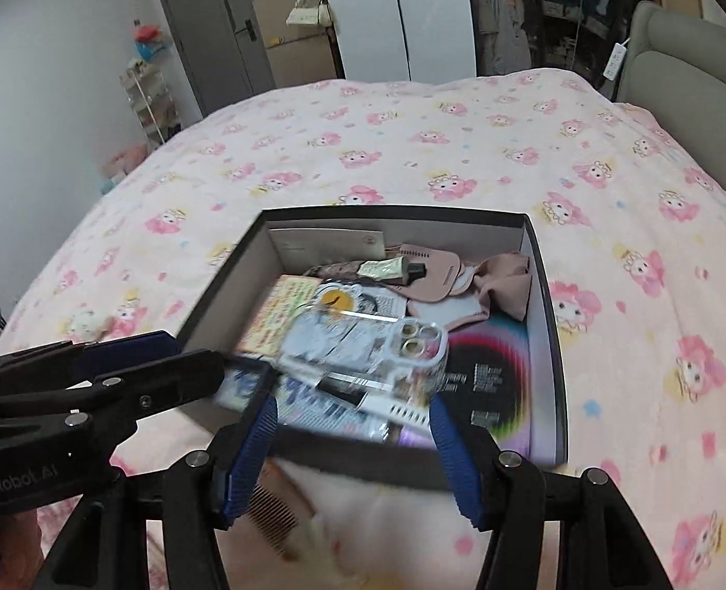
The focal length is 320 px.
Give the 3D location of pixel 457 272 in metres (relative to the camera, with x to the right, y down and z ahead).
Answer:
(0.093, -0.023, 0.305)

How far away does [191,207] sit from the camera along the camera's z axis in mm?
569

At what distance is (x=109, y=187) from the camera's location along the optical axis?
1557 millimetres

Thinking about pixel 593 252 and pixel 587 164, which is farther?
pixel 587 164

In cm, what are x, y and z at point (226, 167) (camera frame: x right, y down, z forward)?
(-33.1, -31.9, 69.2)

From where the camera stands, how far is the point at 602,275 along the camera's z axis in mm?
322

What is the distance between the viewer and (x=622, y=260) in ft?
1.069

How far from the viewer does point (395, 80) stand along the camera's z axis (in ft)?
5.100

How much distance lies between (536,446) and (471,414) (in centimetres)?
6.0

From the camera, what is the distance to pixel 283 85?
174.3 centimetres

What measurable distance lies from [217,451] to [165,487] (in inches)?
0.81

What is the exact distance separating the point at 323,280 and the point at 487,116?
0.674m

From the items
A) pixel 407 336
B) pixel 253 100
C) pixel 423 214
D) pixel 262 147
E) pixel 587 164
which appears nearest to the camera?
pixel 407 336

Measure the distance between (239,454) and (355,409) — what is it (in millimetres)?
176

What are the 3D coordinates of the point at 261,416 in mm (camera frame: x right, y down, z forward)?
(-34, 40, 97)

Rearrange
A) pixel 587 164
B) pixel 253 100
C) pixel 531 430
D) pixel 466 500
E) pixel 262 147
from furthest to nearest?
pixel 253 100
pixel 262 147
pixel 587 164
pixel 531 430
pixel 466 500

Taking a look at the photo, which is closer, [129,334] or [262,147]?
[129,334]

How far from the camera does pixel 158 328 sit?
15.06 inches

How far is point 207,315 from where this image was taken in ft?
0.904

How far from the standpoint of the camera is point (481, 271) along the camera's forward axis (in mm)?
297

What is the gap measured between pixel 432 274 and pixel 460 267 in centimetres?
3.0

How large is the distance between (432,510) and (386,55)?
6.459 feet
